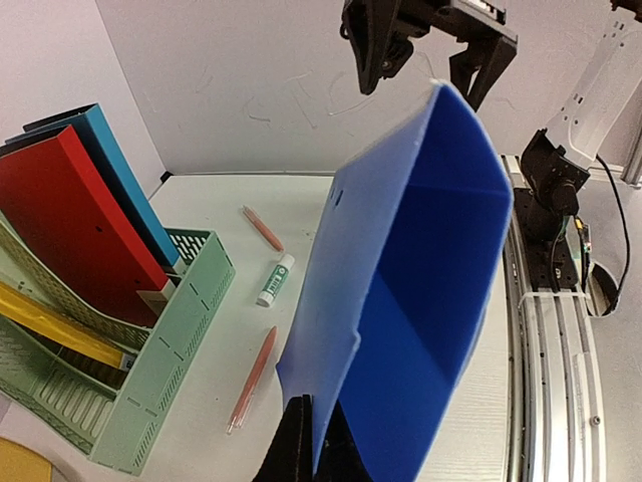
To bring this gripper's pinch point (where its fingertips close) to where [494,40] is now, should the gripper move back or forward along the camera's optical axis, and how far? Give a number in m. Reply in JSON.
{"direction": "forward", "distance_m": 0.109}

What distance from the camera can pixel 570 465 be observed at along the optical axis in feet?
0.711

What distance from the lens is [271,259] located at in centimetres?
51.7

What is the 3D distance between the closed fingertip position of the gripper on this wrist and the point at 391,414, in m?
0.030

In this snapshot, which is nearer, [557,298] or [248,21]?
[557,298]

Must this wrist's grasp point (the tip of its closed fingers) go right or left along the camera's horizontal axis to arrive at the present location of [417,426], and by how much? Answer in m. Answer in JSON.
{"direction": "right", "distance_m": 0.034}

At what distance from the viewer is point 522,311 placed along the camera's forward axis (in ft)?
1.192

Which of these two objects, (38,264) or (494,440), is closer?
(494,440)

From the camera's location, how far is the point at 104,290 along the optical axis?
404 millimetres

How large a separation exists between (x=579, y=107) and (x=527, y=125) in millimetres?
238

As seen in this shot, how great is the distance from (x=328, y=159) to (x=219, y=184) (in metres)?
0.234

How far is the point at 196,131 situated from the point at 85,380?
1.780ft

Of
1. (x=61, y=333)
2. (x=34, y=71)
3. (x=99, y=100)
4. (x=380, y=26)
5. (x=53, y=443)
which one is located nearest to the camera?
(x=380, y=26)

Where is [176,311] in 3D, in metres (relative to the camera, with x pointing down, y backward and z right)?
(0.092, -0.381, -0.162)

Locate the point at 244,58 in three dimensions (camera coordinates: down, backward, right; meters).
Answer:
(-0.319, -0.556, -0.121)

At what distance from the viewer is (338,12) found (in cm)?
45.9

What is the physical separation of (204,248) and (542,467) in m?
0.467

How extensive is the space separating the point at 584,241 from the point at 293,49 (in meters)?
0.545

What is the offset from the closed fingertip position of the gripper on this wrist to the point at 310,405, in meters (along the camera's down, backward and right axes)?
(-0.007, 0.009, 0.000)

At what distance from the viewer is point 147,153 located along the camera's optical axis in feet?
2.440

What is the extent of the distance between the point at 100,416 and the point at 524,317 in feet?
1.850

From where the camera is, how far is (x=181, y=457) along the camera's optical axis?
31.6 centimetres

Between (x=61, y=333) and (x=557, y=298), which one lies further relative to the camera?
(x=557, y=298)

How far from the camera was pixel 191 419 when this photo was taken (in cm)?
35.1

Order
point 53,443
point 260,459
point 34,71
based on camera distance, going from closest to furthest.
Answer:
point 260,459
point 53,443
point 34,71

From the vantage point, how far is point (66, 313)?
0.448m

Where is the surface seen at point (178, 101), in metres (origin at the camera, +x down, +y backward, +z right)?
(-0.284, -0.657, -0.284)
